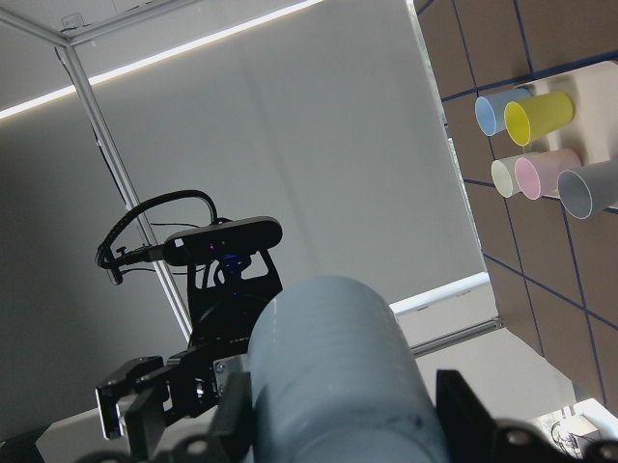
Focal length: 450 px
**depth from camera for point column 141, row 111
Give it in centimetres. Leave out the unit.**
227.7

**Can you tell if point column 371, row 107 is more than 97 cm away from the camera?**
Yes

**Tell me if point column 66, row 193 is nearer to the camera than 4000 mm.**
Yes

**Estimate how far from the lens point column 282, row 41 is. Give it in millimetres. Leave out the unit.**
2248

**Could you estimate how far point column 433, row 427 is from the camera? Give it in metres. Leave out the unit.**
0.127

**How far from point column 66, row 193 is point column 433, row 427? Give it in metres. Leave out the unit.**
2.526

